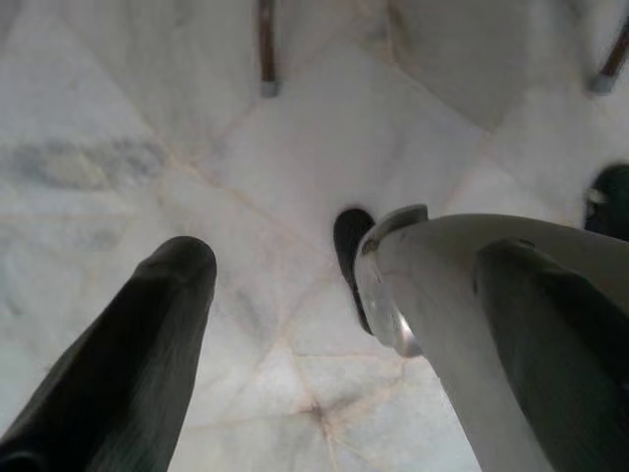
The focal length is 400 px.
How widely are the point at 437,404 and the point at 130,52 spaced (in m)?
0.676

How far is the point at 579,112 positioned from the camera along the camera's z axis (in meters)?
0.547

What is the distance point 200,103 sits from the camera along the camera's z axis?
0.569 m

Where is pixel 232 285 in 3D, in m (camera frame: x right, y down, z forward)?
(-0.127, 0.075, 0.594)

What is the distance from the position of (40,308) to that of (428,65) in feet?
2.222

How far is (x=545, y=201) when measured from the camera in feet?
1.829

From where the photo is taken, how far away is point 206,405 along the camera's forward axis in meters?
0.613

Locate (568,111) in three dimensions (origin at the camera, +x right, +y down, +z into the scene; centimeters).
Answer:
(34.4, -17.0, 54.8)

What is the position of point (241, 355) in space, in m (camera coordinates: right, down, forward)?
(-0.116, 0.181, 0.603)

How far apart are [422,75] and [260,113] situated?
0.231m

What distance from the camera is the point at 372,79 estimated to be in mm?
556

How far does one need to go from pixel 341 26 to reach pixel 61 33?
400 mm

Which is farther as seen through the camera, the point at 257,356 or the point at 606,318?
the point at 257,356

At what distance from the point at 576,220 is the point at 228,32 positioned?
55.2cm

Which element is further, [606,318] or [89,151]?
[89,151]

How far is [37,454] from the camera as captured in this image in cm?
5.1

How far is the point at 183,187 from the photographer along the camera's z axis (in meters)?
0.581

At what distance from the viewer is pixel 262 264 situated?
23.16 inches

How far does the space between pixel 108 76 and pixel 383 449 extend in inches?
26.82

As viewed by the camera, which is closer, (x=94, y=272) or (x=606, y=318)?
(x=606, y=318)

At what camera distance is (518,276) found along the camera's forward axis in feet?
0.275
